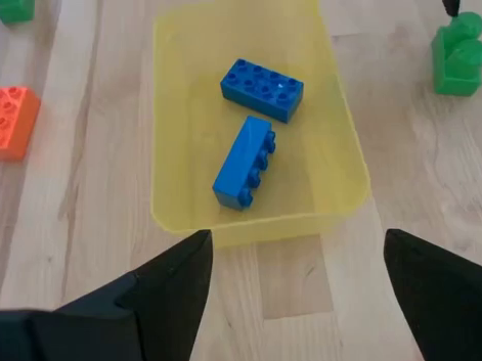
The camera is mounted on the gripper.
Q: Find the gripper-frame vertical offset from the pointing axis to the green block located at (461, 52). I need it in cm. Answer in a sentence.
A: It's 6.4 cm up.
Q: Sideways distance, fingertips to the orange brick located at (5, 124), in cm? Answer in a sentence.
A: It comes to 22.3 cm left.
Q: Is the separation between the yellow bin located at (269, 32) and the tool tip below 31 cm? (Y/N)
A: Y
Q: how far is the blue block located at (262, 90) in front of gripper along the direction its pointing
I need it in cm. Tell me briefly.
A: Around 18.4 cm forward.
Q: Does the blue block located at (262, 90) appear on the right-hand side relative to the gripper? (Y/N)
A: N
Q: How far across, left or right, is the green block located at (461, 52) from the jaws, in cm? Tell me briefly.
A: Roughly 14.6 cm right.
